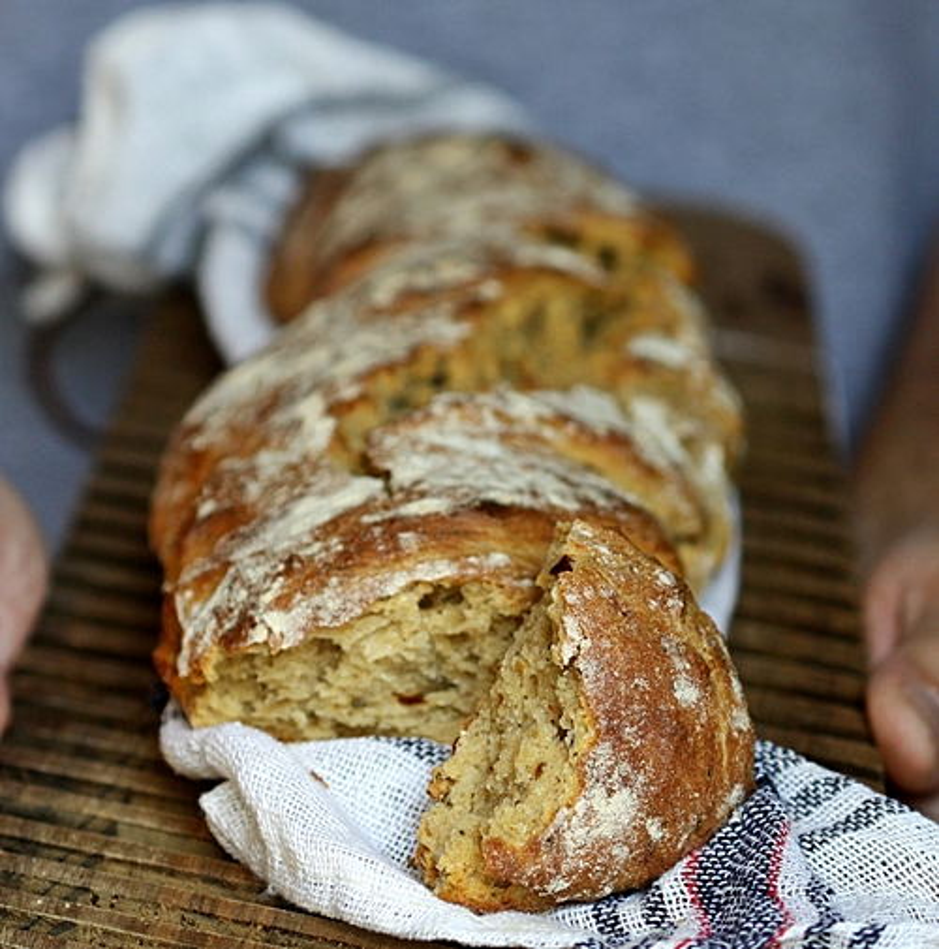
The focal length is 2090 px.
[INFO] depth excess of the spot at (842, 686) over the cut end of loaf at (590, 741) (inches): 4.7
[INFO] depth reading for the loaf of bread at (461, 506) (inches): 20.4
[INFO] distance camera to the spot at (703, 527) (inches): 22.9
[INFO] the spot at (342, 440) camera distance (inches): 21.8
[INFO] the spot at (703, 527) to the cut end of loaf at (590, 741) straight line (inches): 5.2
